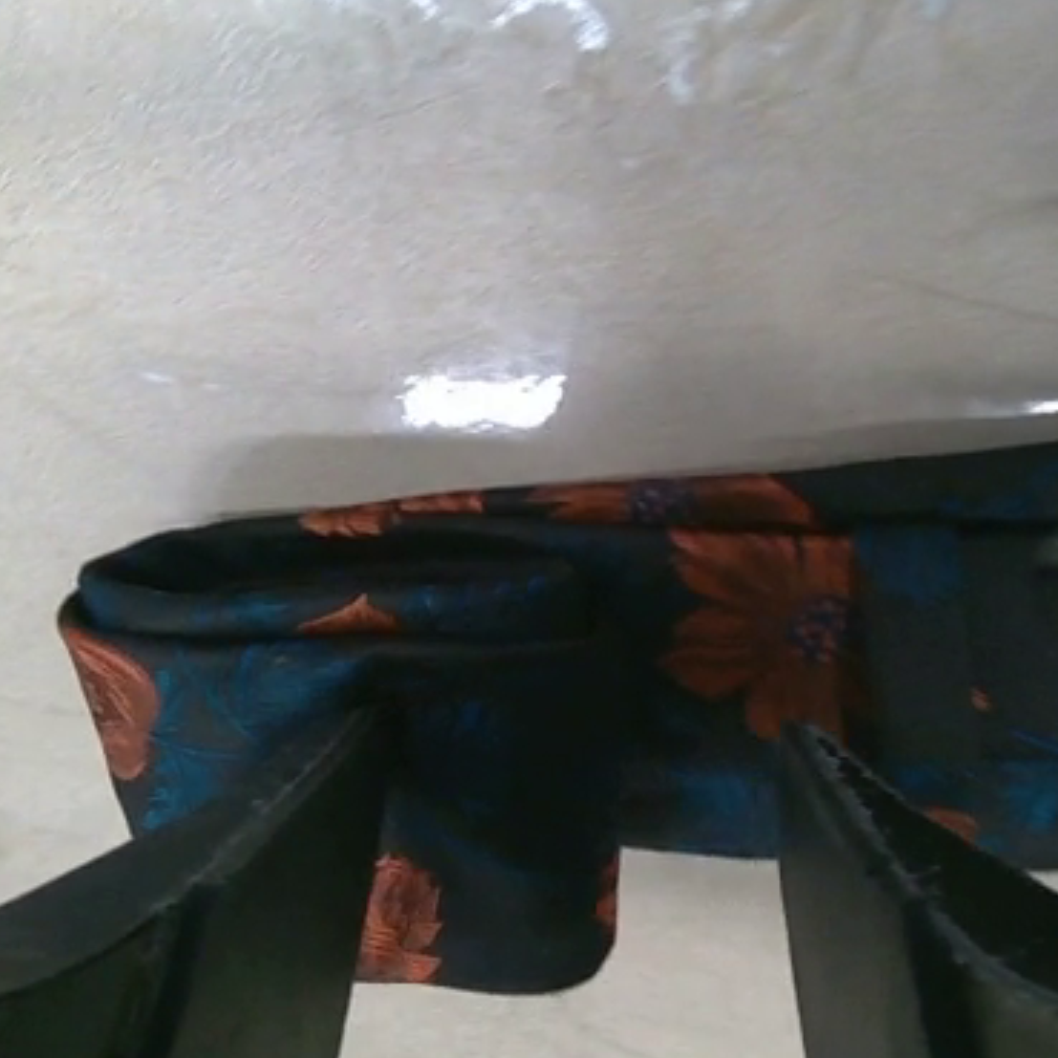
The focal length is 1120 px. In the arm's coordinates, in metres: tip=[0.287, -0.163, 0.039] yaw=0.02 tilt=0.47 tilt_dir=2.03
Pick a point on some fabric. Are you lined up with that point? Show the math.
Fabric: pixel (592, 655)
Going straight down, the gripper lands at: (576, 741)
Error right in the picture ~ 0.002 m
Error up in the picture ~ 0.014 m
Picture right, in the arm's axes = (cos(yaw), sin(yaw)) = (cos(0.02), sin(0.02)) = (1.000, 0.020)
Picture up, in the arm's axes = (-sin(yaw), cos(yaw)) = (-0.020, 1.000)
Move = error right * picture right + error up * picture up = 0.002 * (1.000, 0.020) + 0.014 * (-0.020, 1.000) = (0.002, 0.014) m
Target = tip + move = (0.287, -0.163) + (0.002, 0.014) = (0.289, -0.149) m
Length of the move = sqrt(0.002**2 + 0.014**2) = 0.014 m
Lined up (within 0.02 m)? 0.014 < 0.02, so yes
